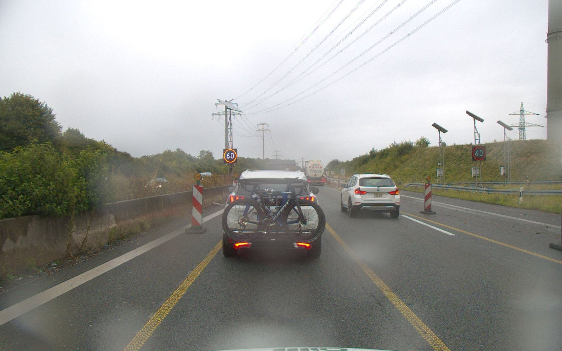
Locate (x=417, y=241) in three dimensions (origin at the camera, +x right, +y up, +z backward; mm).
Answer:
(3087, -1530, -11071)

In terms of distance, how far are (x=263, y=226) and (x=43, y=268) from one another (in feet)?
11.3

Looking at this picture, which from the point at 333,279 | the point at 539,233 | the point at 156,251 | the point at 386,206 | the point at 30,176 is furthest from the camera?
the point at 386,206

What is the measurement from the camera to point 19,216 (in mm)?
7150

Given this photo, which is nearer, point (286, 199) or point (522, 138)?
point (286, 199)

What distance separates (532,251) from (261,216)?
5.70 meters

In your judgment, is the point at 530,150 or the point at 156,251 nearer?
the point at 156,251

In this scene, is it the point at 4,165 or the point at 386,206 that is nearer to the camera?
the point at 4,165

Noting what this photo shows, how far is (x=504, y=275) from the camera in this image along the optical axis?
729 centimetres

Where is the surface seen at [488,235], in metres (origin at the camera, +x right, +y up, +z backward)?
(5.30, -1.55, -12.34)

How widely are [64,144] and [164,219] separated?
6182 cm

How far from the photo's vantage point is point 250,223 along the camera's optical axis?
752 centimetres

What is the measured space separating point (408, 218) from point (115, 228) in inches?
408

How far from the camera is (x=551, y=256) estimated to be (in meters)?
9.07

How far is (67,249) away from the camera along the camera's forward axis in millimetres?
8302

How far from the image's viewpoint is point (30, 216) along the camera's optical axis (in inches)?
302

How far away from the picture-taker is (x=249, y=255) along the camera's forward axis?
7.35 meters

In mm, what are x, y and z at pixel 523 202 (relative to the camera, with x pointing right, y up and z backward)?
(11844, -1428, -23566)

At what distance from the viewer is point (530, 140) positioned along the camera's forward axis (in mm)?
67414

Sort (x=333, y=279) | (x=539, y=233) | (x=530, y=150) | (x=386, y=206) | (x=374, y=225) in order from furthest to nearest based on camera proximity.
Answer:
(x=530, y=150), (x=386, y=206), (x=374, y=225), (x=539, y=233), (x=333, y=279)

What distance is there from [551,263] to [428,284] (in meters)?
3.16

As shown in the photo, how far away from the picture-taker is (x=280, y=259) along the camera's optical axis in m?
7.61

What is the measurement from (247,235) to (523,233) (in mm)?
8737
